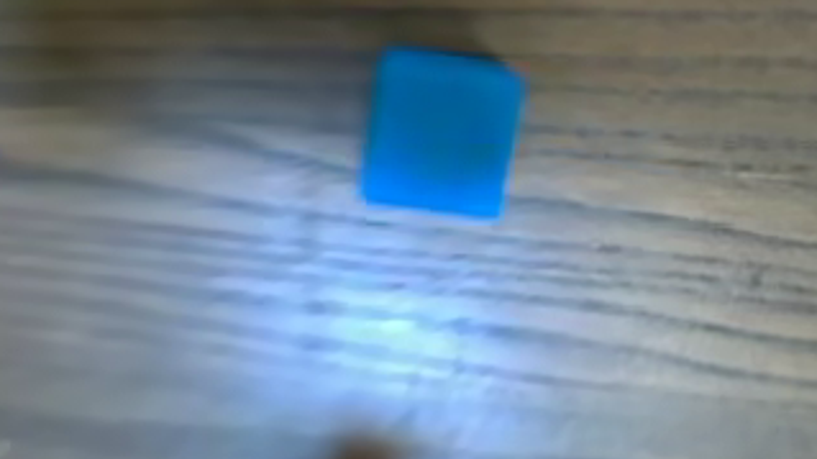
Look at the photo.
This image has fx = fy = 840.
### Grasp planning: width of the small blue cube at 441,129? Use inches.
About 1.0 inches

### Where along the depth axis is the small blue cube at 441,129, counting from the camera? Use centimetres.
About 14.7 centimetres

